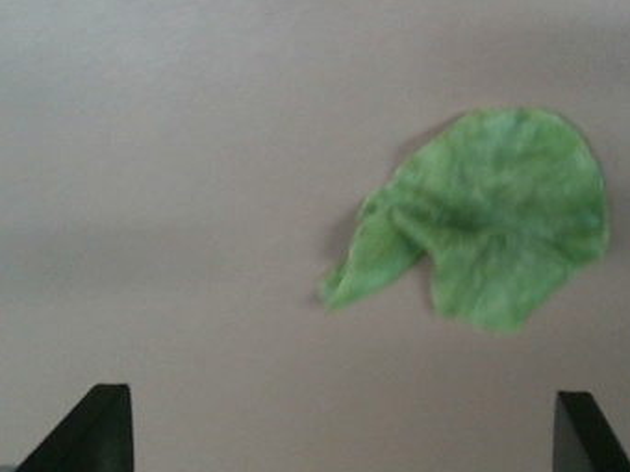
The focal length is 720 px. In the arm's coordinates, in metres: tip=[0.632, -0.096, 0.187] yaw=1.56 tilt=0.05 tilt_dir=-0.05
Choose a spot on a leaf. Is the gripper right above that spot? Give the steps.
Leaf: pixel (501, 197)
Spot straight below the gripper: (369, 225)
Offset right in the image ≈ 0.065 m
Offset up in the image ≈ 0.013 m
Image right, in the arm's axes = (cos(yaw), sin(yaw)) = (cos(1.56), sin(1.56)) = (0.011, 1.000)
Image up, in the arm's axes = (-sin(yaw), cos(yaw)) = (-1.000, 0.011)
Move = offset right * image right + offset up * image up = 0.065 * (0.011, 1.000) + 0.013 * (-1.000, 0.011) = (-0.012, 0.065) m
Goal = tip + move = (0.632, -0.096) + (-0.012, 0.065) = (0.620, -0.031) m
Distance to move = sqrt((-0.012)^2 + 0.065^2) = 0.066 m
Lined up (within 0.02 m)? 0.066 >= 0.02, so no
